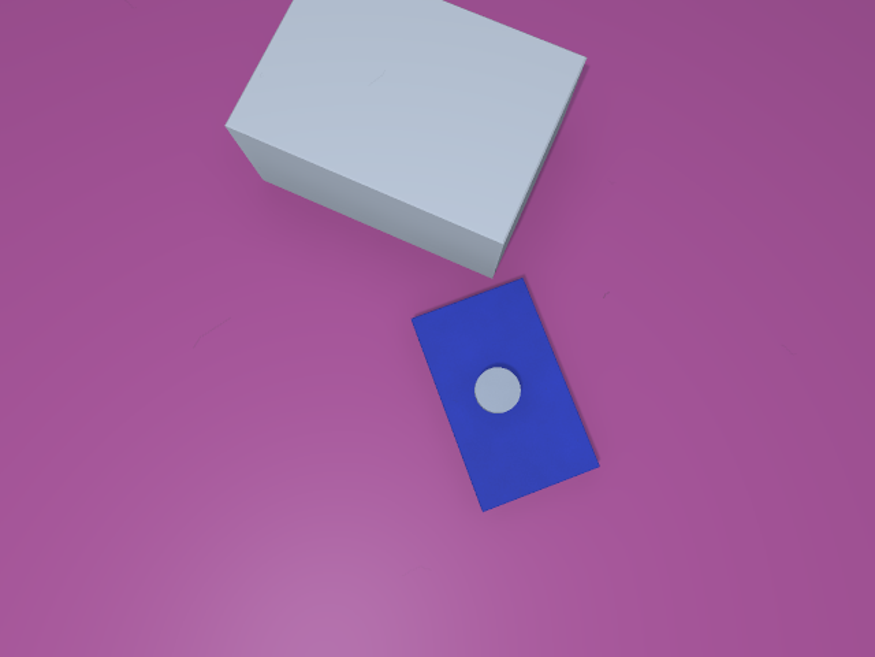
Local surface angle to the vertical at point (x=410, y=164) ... 90°
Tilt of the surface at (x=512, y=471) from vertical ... 90°
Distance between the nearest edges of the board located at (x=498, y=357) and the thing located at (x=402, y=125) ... 0.6 centimeters
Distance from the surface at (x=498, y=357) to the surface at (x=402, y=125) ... 11.2 centimeters
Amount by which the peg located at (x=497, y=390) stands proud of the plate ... 0.6 centimeters
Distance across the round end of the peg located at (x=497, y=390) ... 2.1 centimeters
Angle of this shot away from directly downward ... 10°
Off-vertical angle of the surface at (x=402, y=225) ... 0°
